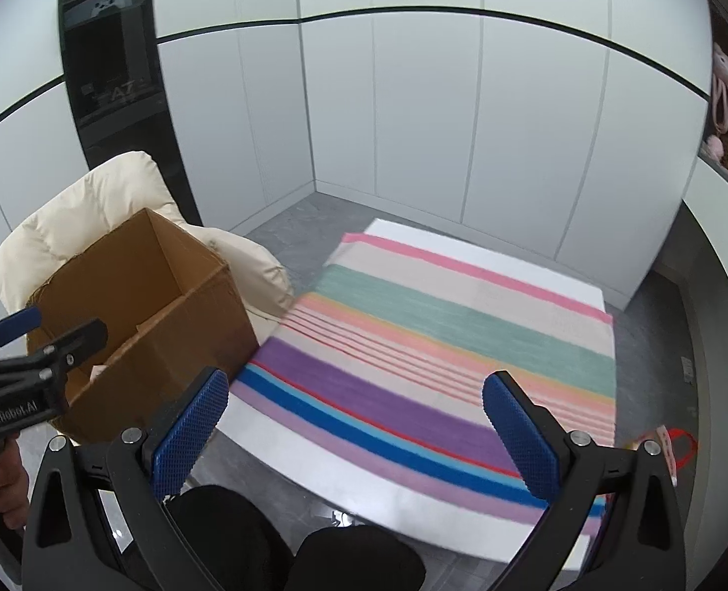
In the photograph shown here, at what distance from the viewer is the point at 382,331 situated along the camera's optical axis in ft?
1.528

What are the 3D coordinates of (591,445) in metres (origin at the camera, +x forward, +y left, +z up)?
(0.058, -0.062, -0.041)

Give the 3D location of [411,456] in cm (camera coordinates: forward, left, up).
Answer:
(33.0, -5.8, -19.4)

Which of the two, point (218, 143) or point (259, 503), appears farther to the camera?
point (218, 143)

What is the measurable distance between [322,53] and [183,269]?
4.242 ft

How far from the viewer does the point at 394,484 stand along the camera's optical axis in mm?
306

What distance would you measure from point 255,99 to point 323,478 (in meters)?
1.433

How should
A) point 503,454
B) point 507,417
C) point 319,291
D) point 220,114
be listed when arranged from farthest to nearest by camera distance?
1. point 220,114
2. point 319,291
3. point 503,454
4. point 507,417

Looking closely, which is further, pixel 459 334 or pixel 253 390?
pixel 459 334

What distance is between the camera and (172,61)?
2.305ft

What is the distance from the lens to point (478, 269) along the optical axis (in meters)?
0.561

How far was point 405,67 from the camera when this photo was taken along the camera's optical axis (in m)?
0.988

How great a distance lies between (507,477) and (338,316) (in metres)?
0.345

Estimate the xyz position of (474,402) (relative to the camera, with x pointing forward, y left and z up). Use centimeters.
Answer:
(37.6, -15.0, -14.5)

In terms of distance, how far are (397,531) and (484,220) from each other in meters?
1.259

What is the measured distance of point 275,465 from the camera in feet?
1.053

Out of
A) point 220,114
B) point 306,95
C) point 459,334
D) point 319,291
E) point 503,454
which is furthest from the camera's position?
point 306,95

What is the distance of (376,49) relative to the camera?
3.239 ft

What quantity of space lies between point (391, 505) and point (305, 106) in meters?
1.678

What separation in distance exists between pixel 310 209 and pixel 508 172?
3.391 feet

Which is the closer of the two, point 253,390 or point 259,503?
point 253,390

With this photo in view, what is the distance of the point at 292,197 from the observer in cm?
162.4

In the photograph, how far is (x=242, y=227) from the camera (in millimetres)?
1414
